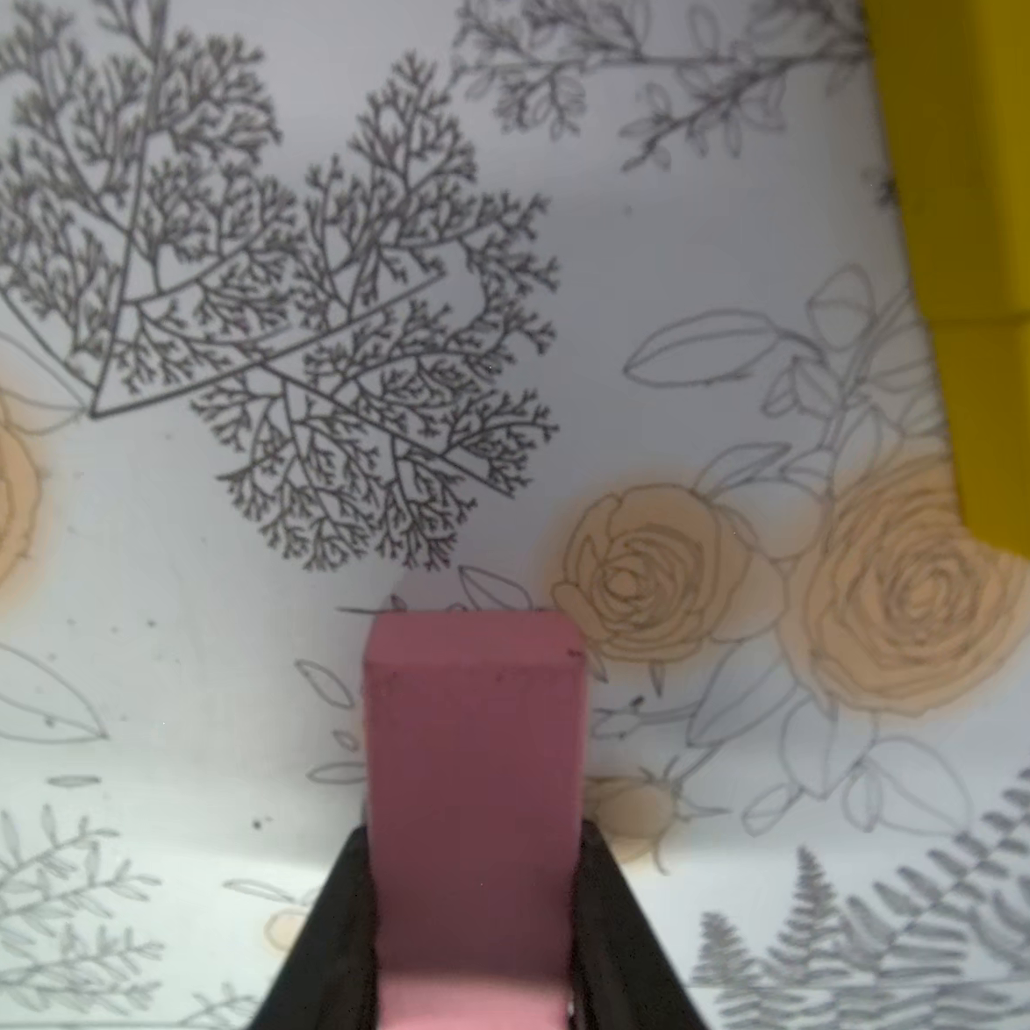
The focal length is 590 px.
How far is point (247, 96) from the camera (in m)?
0.07
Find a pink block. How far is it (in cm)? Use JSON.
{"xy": [474, 680], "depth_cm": 7.3}
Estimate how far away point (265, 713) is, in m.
0.09
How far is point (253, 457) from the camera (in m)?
0.08
